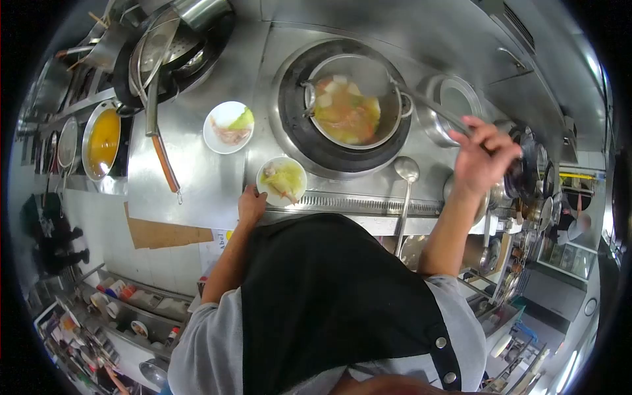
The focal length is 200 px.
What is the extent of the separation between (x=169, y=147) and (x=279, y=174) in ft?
1.673

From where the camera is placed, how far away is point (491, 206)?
953 mm

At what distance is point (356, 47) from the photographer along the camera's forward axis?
55.2cm

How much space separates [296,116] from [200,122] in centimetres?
39.6

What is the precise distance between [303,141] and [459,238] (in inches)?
20.09

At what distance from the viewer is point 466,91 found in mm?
695

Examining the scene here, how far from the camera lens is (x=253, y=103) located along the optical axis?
63.7 centimetres

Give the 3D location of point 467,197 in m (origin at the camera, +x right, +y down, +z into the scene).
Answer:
(0.248, -0.003, 0.272)

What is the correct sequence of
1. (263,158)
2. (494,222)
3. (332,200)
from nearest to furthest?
1. (263,158)
2. (332,200)
3. (494,222)

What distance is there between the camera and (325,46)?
1.795 ft

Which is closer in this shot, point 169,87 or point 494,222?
point 169,87

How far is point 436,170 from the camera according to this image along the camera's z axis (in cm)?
88.4

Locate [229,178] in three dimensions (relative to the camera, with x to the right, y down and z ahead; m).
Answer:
(-0.307, -0.070, 0.643)

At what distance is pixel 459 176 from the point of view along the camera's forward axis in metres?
0.286

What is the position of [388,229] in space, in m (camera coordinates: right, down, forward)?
(0.281, 0.122, 0.782)

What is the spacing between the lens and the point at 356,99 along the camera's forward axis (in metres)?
0.714

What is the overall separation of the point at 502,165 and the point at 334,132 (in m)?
0.571

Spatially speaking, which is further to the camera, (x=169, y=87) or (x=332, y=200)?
(x=332, y=200)

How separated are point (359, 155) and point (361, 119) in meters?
0.185

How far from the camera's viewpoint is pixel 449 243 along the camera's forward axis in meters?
0.333

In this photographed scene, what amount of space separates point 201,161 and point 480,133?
2.581 ft

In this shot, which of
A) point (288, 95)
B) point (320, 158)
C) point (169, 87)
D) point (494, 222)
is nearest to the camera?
point (169, 87)
